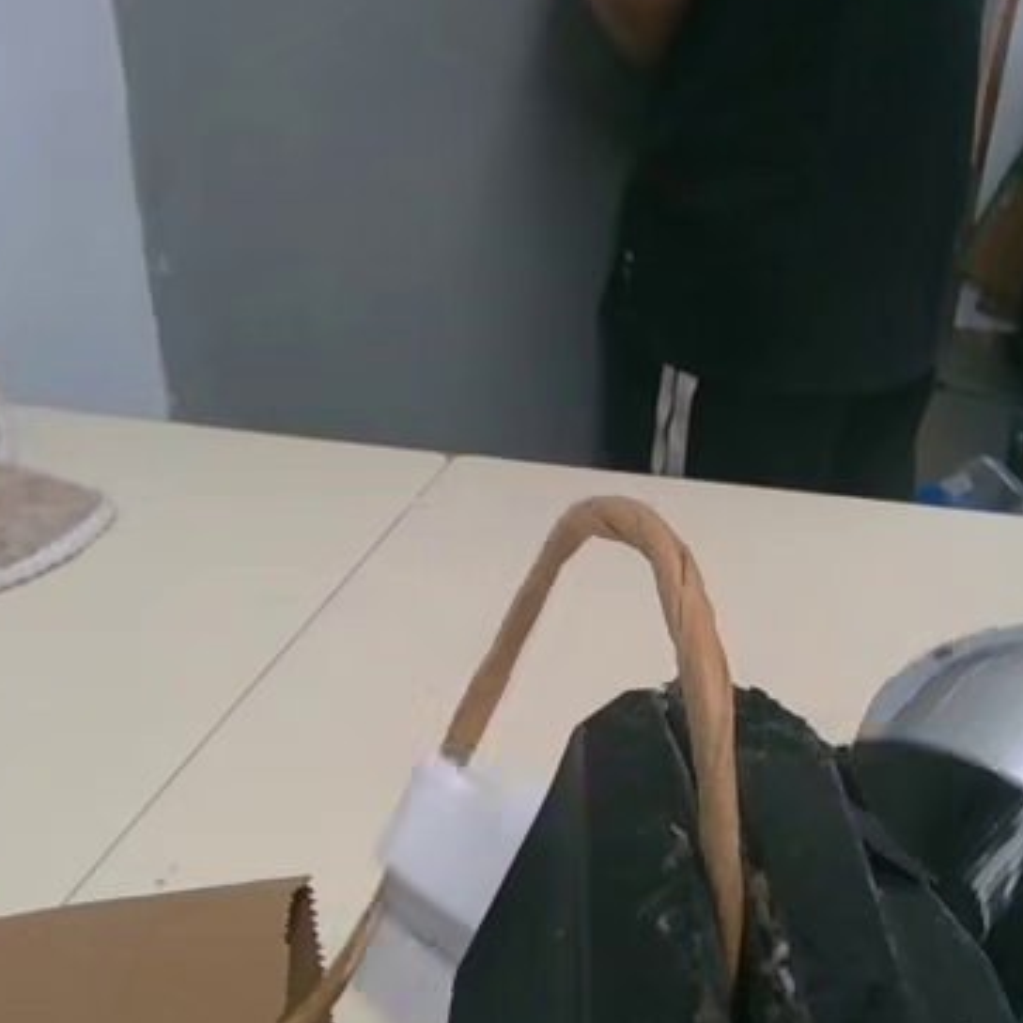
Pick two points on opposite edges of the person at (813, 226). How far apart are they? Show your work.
True size ≈ 27.6 cm
Opposite edges: (618, 226), (959, 226)
Apparent size = 959 - 618 = 341 px
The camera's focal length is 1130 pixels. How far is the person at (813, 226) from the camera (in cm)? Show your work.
Depth = focal length * true size / apparent size = 1130 * 27.6 / 341 = 91.5 cm
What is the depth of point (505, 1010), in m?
0.06
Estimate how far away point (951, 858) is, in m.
0.16
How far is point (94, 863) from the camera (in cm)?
37.0
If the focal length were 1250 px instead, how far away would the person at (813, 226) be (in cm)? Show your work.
Depth = focal length * true size / apparent size = 1250 * 27.6 / 341 = 101.2 cm
